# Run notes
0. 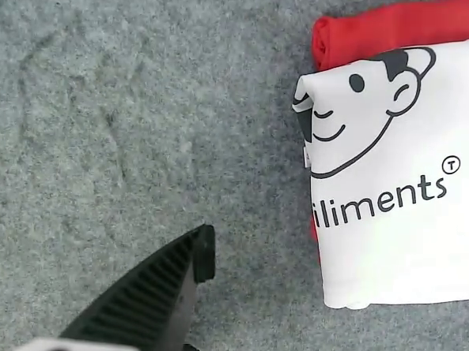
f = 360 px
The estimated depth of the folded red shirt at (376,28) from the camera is 0.224 metres.
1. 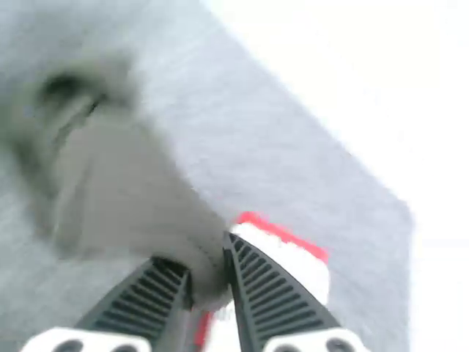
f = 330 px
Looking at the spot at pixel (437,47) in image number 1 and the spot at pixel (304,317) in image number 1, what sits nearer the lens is the spot at pixel (304,317) in image number 1.
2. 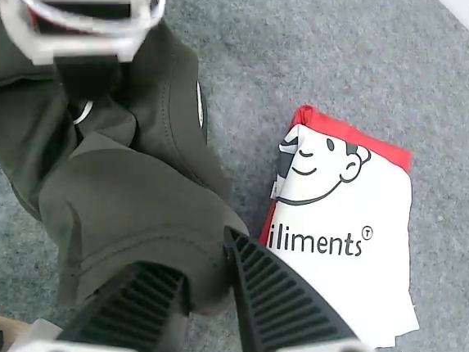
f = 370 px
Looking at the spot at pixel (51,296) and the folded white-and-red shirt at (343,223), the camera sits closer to the spot at pixel (51,296).
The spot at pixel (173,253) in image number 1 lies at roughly 0.119 metres from the camera.
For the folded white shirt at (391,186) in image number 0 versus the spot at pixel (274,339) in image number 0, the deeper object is the spot at pixel (274,339) in image number 0.
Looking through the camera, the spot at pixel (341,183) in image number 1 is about 0.564 metres away.
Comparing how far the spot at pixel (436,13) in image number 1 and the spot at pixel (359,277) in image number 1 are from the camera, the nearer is the spot at pixel (436,13) in image number 1.
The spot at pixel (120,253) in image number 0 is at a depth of 0.261 metres.
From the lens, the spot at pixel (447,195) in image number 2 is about 0.427 metres away.
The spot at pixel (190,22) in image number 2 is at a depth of 0.308 metres.
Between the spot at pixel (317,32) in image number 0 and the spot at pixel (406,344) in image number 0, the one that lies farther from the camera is the spot at pixel (406,344) in image number 0.
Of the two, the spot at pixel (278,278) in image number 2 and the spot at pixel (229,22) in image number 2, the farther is the spot at pixel (229,22) in image number 2.
